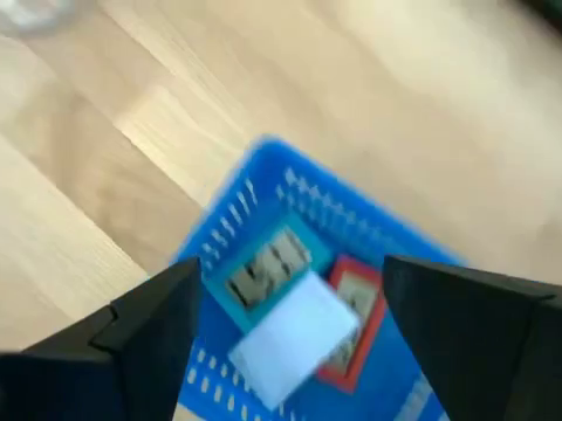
From the lens, the point at 422,187 is about twenty-four centimetres away.
Along the camera's viewing axis, the teal tag near 265,275 is twenty centimetres out.
The depth of the red tag near 363,349 is twenty centimetres.
Between the point at 495,194 and the white block near 292,333, the one that comes first in depth is the white block near 292,333.
The distance separating the teal tag near 265,275 and the white block near 292,333 is roughly three centimetres.
Of the point at 410,365 and the point at 458,315, the lower depth value goes to the point at 458,315.
Depth-wise, of the point at 49,125 and the point at 136,297, the nearer is the point at 136,297.
